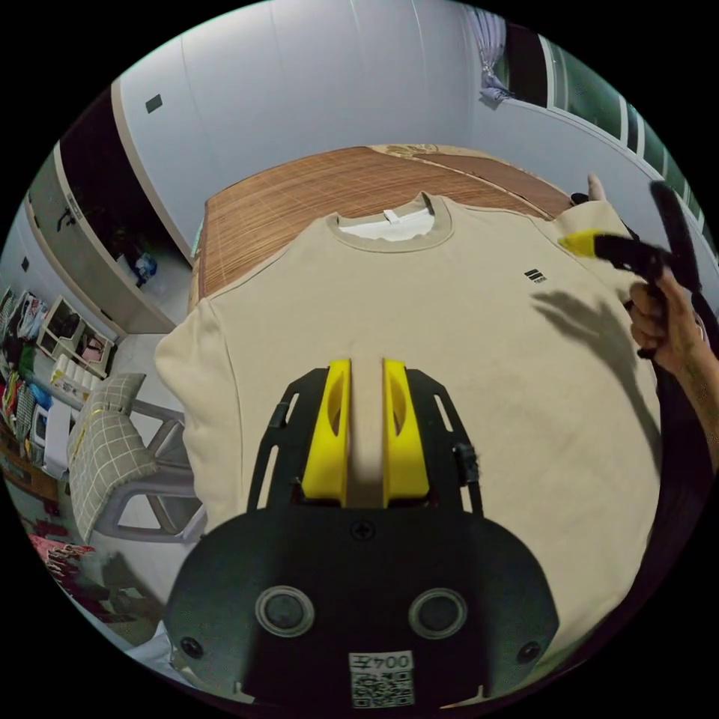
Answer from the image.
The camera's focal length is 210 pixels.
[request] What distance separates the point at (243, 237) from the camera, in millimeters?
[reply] I'd say 359 millimeters.
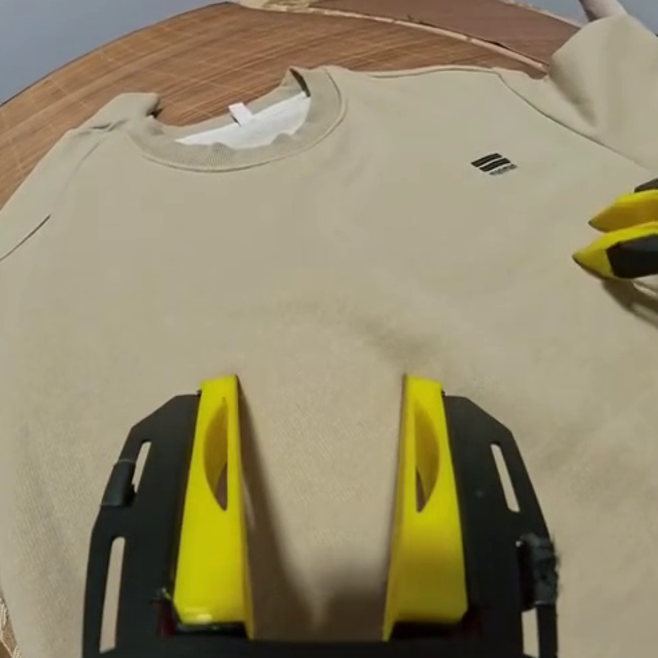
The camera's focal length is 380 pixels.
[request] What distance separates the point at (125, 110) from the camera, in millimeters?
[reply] I'd say 392 millimeters.
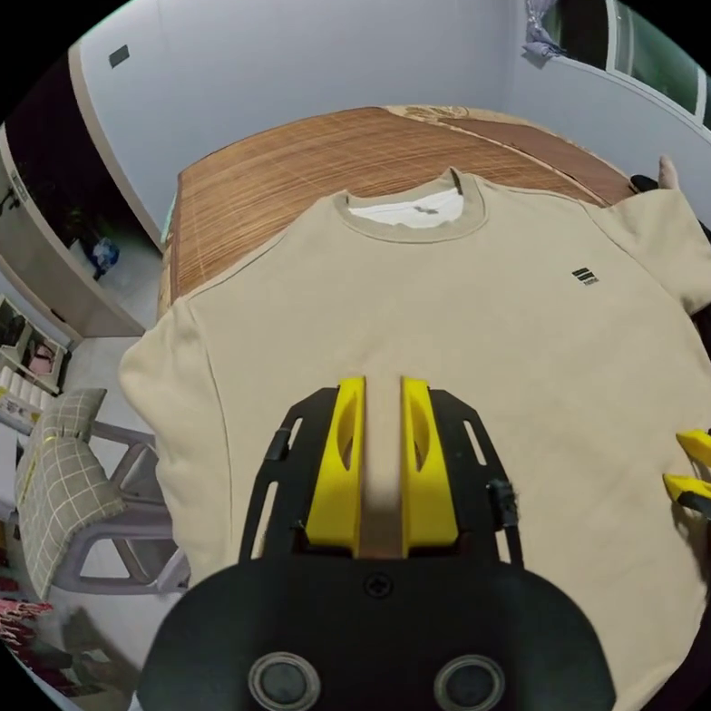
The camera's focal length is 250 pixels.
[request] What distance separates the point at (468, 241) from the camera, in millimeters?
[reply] I'd say 271 millimeters.
